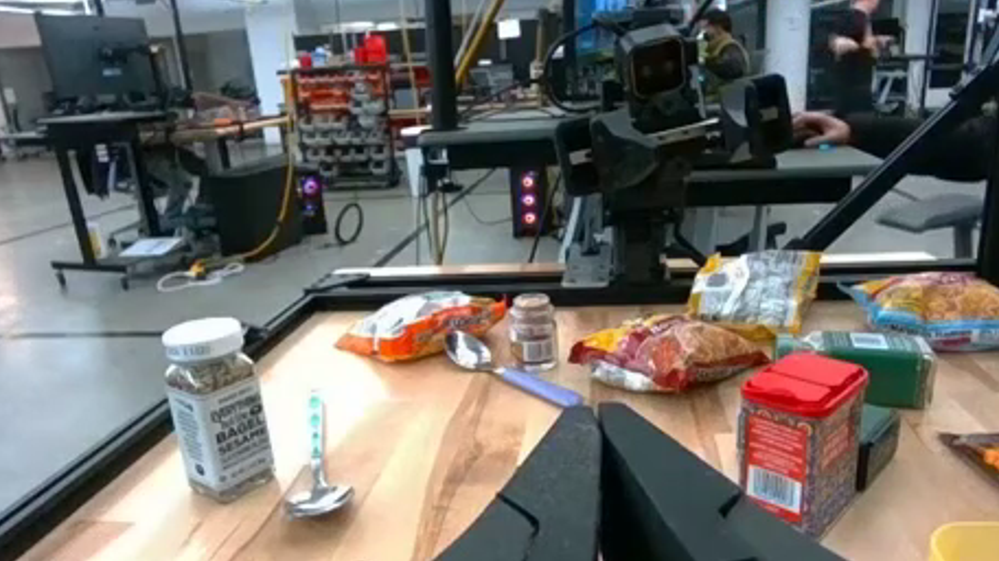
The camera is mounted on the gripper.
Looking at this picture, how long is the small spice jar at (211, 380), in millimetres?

About 114 millimetres, I think.

